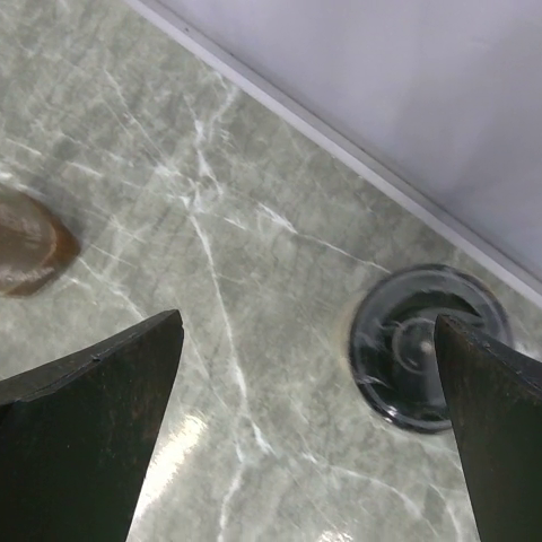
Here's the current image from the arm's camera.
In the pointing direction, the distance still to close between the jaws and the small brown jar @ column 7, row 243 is 3.6 in.
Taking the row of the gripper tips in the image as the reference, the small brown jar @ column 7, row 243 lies above it.
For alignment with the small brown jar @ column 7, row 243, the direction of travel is left.
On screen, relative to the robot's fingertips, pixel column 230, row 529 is lower.
